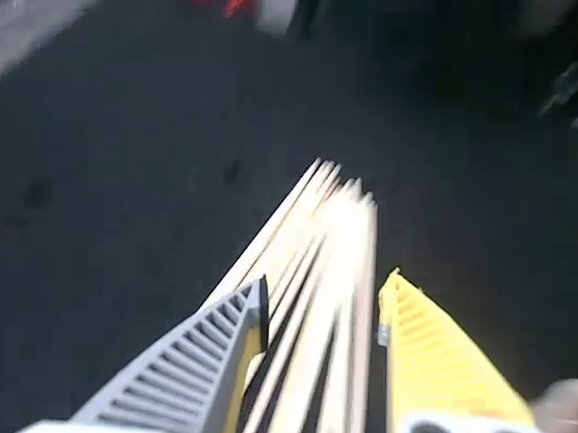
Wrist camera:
The depth of the spot at pixel <158, 80> is 431 millimeters.
The spot at pixel <308, 98> lies at roughly 421 millimeters from the camera.
Of the spot at pixel <216, 393> and the spot at pixel <29, 378>, the one sitting further away is the spot at pixel <29, 378>.
The distance between the lens and the spot at pixel <90, 93> is 422 millimeters.
The spot at pixel <535, 277> lies at a distance from the spot at pixel <29, 378> of about 349 millimeters.
From the lens, the spot at pixel <503, 320> is about 326 millimeters away.
Looking through the camera, the spot at pixel <535, 277> is about 339 millimeters away.
